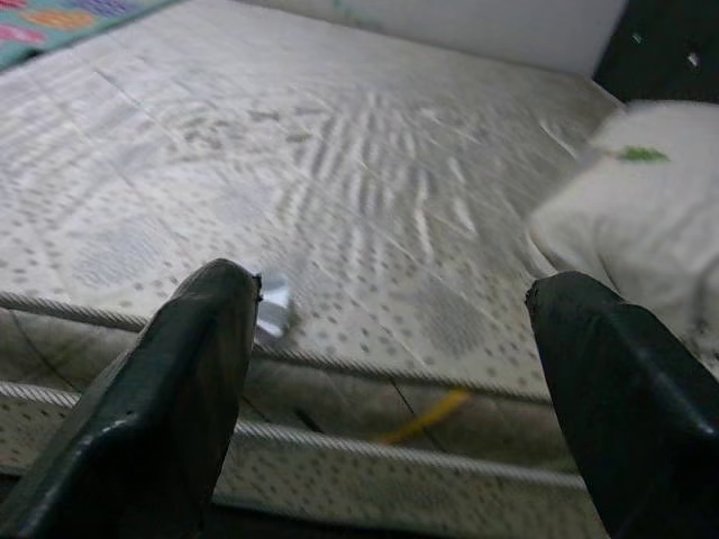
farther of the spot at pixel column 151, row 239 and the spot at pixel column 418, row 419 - The spot at pixel column 151, row 239.
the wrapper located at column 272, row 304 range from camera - 35.9 cm.
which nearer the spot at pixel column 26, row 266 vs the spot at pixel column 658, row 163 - The spot at pixel column 26, row 266.
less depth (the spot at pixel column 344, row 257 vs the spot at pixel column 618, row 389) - The spot at pixel column 618, row 389.
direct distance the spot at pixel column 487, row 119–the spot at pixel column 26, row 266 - 83.0 cm.
